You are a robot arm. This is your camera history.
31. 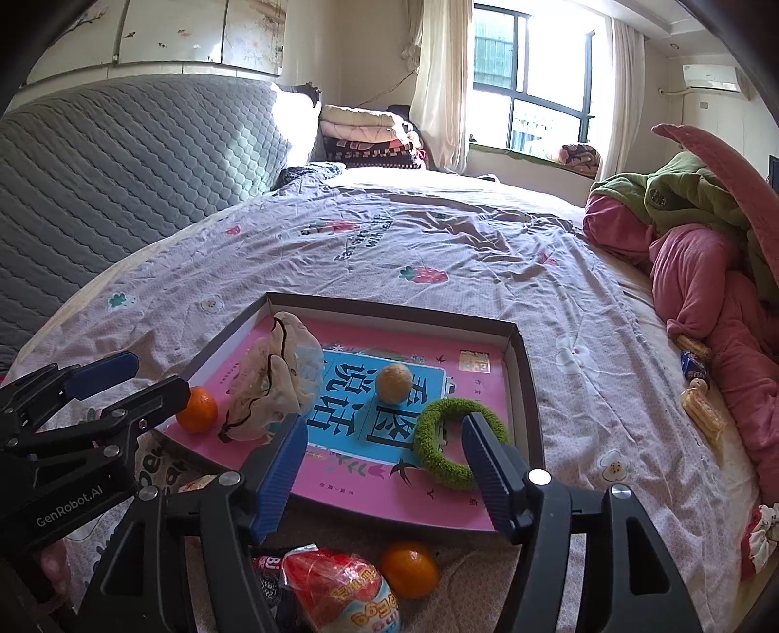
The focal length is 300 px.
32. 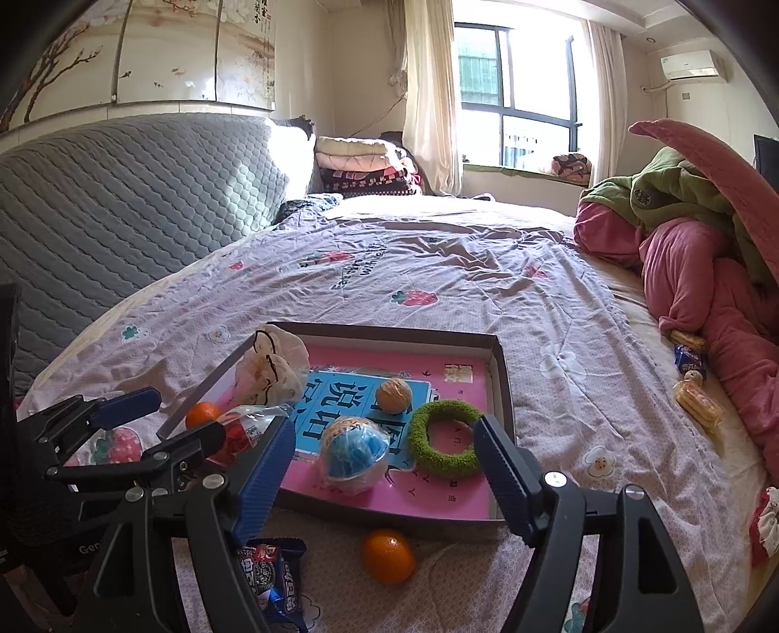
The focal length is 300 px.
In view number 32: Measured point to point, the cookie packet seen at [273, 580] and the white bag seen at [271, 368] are 194 mm apart.
